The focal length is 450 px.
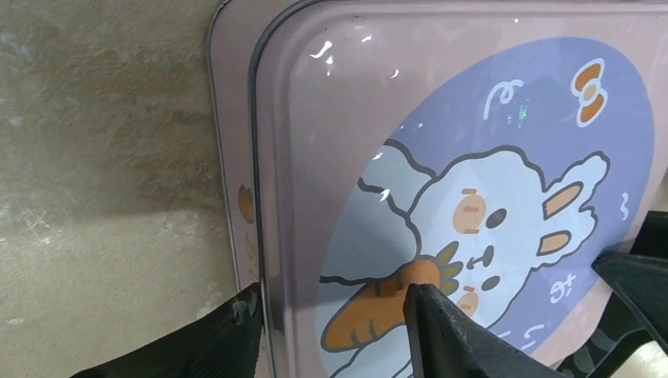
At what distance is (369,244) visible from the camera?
0.452ft

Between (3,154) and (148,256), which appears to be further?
(148,256)

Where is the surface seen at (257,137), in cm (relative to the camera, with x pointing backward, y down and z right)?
(-11.7, -1.3, -1.9)

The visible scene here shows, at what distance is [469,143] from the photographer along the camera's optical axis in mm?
138

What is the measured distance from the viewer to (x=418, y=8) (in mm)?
116

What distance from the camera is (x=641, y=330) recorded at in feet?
1.11

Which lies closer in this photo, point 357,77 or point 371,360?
point 357,77

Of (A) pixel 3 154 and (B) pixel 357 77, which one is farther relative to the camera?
(A) pixel 3 154

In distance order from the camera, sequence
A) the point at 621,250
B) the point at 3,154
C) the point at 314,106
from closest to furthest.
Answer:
1. the point at 314,106
2. the point at 3,154
3. the point at 621,250

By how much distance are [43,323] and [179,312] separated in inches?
1.78

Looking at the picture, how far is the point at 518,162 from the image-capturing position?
151mm

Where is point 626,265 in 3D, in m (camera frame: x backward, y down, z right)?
(-0.196, 0.035, 0.135)

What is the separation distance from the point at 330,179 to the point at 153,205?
0.08m

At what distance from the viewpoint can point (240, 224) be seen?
0.15 meters

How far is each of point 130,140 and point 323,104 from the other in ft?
0.25

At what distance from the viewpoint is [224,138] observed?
0.499 feet

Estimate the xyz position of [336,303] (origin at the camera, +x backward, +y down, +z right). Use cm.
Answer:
(-14.2, 3.6, 0.1)

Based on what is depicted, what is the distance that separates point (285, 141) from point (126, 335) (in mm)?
118

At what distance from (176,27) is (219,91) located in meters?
0.02

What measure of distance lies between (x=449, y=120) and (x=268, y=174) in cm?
5.4

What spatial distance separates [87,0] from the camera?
0.14 metres

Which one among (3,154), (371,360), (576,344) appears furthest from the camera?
(576,344)

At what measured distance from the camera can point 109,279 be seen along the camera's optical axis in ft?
0.55
